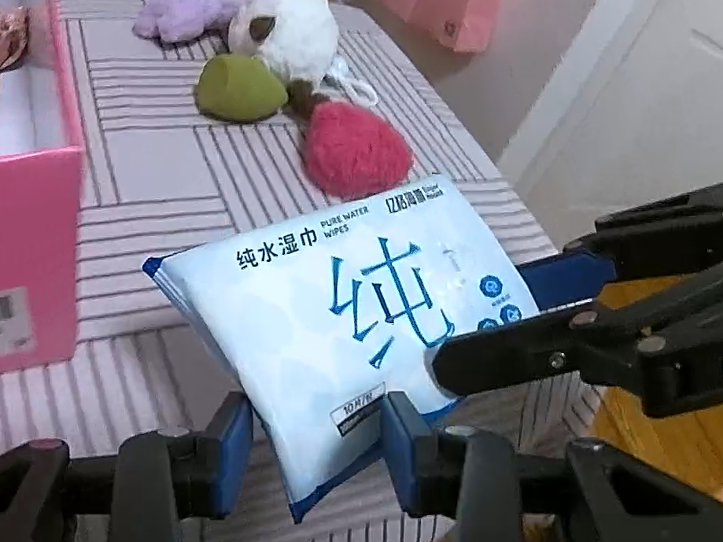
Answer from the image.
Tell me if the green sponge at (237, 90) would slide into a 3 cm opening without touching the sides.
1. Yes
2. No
2
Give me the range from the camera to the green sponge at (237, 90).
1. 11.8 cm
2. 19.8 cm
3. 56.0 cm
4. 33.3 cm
4
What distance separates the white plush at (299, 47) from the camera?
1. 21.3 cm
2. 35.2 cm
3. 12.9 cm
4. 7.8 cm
2
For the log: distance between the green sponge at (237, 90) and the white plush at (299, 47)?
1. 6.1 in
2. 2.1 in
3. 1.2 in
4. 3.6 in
2
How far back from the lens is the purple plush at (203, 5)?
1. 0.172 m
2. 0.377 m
2
